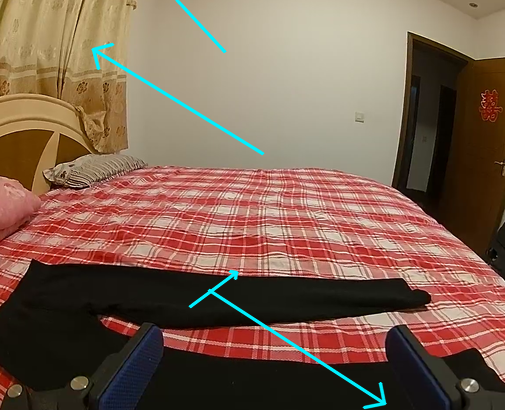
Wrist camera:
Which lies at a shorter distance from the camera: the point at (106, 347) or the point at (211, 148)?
the point at (106, 347)
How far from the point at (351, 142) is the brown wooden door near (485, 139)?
135.4 cm
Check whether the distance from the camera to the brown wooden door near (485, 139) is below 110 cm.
no
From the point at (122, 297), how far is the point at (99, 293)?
5.1 cm
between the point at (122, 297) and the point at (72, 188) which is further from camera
the point at (72, 188)
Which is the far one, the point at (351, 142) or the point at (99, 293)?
the point at (351, 142)
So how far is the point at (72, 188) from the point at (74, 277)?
88.7 cm
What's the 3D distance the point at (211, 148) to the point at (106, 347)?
223.1 cm
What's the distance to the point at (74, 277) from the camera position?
44.8 cm
